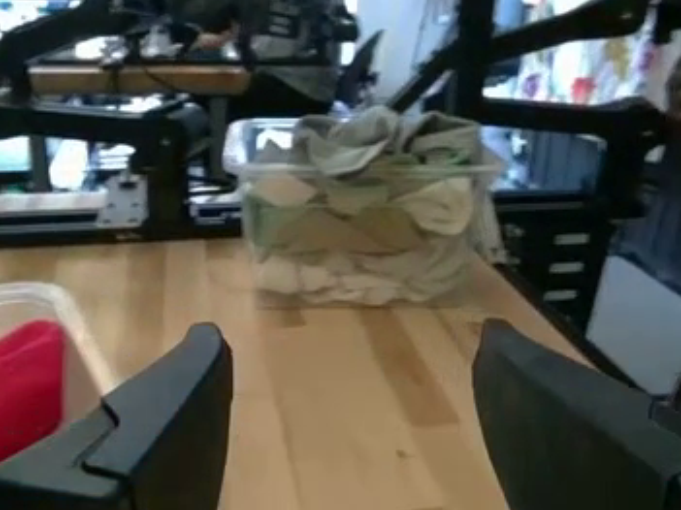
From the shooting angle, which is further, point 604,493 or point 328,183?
point 328,183

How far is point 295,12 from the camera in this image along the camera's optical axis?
66.3 cm

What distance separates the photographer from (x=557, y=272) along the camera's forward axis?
36.66 inches

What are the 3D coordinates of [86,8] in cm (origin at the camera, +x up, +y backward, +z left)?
(27.2, -66.6, 28.1)

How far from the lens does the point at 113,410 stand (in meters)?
0.07

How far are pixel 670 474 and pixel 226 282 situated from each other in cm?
59.9

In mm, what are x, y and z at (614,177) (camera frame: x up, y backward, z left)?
(106, -878, -368)

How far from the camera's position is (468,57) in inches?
31.23

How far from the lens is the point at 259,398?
0.48 metres

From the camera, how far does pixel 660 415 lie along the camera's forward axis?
74 millimetres

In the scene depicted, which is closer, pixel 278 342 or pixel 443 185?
pixel 278 342

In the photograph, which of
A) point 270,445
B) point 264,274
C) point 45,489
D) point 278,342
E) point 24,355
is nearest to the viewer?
point 45,489

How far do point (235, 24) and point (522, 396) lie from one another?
570 mm

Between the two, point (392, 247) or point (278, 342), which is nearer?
point (278, 342)

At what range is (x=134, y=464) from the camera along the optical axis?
59 millimetres

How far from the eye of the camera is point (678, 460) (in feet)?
0.21

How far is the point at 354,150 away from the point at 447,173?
0.343 feet

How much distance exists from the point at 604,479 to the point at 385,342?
48.9 cm

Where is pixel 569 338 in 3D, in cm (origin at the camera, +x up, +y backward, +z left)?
(-7.6, -59.4, -20.8)

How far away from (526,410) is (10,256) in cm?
69.7

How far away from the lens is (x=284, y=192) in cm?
65.9

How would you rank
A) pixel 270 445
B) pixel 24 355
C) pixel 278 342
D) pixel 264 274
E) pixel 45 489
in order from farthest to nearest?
1. pixel 264 274
2. pixel 278 342
3. pixel 270 445
4. pixel 24 355
5. pixel 45 489

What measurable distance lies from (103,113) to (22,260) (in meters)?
0.20
